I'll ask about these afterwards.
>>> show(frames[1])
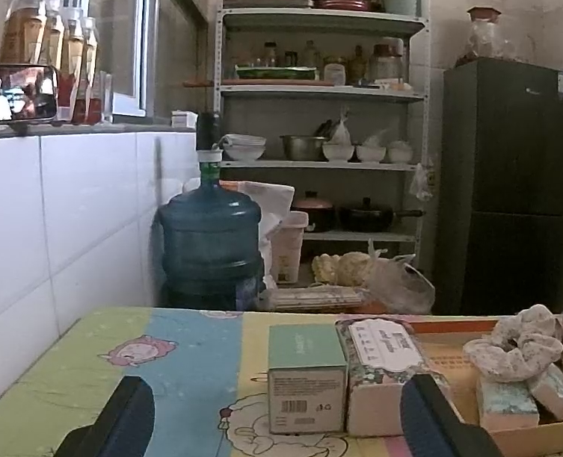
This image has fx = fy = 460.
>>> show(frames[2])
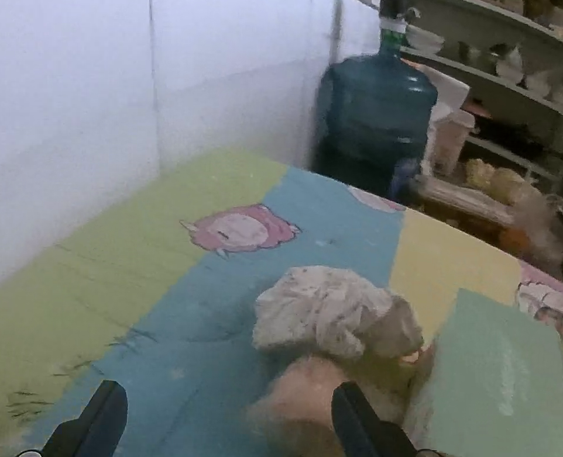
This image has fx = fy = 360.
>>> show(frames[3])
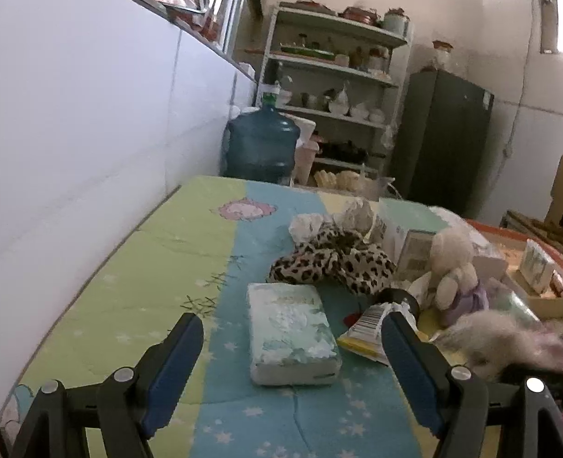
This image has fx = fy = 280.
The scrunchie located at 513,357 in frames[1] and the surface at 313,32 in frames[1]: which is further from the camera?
The surface at 313,32 in frames[1]
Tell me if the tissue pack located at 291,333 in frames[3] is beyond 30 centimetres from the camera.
No
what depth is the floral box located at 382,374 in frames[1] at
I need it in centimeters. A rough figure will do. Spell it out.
Thirty-six centimetres
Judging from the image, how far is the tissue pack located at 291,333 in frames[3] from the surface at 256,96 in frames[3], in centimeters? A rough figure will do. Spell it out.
One hundred ninety-one centimetres
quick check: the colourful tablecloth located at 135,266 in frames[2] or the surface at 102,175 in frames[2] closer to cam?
The colourful tablecloth located at 135,266 in frames[2]
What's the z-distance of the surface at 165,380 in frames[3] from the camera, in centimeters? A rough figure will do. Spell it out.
Seven centimetres
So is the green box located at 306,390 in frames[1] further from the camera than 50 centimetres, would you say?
No
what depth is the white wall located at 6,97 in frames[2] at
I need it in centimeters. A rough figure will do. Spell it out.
Nineteen centimetres
